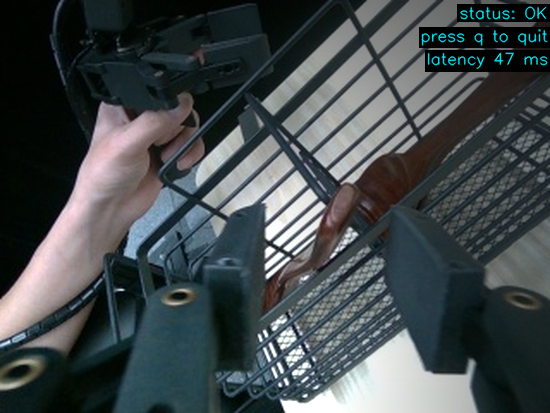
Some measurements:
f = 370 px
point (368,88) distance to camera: 0.318 m
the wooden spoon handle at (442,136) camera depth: 0.144 m
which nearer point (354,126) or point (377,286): point (377,286)
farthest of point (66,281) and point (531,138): point (66,281)
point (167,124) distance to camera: 0.255 m
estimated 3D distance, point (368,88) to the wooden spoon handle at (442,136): 0.189 m
